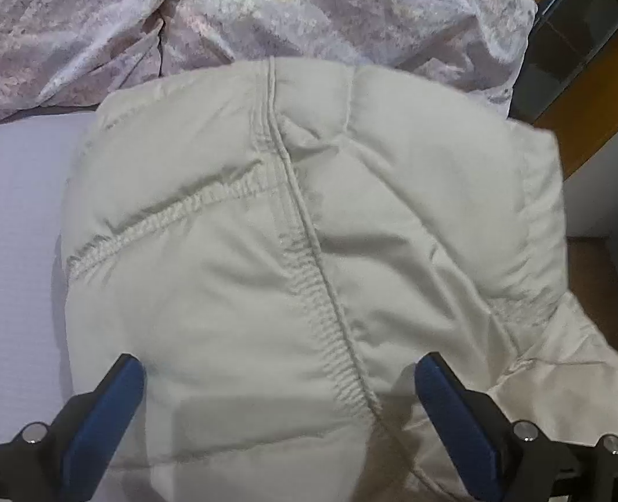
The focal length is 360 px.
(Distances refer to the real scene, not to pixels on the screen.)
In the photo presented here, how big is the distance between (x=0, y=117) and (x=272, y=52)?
1.033ft

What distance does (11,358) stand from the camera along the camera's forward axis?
17.8 cm

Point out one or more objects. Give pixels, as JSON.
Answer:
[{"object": "cream puffer jacket", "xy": [301, 290]}]

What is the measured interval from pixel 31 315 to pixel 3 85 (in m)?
0.25

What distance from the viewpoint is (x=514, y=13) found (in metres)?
0.42

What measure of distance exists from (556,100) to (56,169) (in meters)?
1.79

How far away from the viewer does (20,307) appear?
0.639 ft

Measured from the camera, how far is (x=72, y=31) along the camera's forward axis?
9.74 inches

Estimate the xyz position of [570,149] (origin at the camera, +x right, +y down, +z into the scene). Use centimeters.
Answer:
(116.1, -45.2, 121.3)

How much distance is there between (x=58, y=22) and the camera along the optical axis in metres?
0.23

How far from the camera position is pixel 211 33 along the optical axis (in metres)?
0.31

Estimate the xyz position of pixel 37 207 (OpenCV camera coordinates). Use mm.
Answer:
(-225, -39, 233)

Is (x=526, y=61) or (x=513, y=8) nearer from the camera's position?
(x=513, y=8)

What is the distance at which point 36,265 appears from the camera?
0.21m

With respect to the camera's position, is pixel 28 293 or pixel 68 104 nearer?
pixel 28 293

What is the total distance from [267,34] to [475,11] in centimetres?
30.3

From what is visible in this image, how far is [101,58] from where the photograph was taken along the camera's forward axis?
275 mm
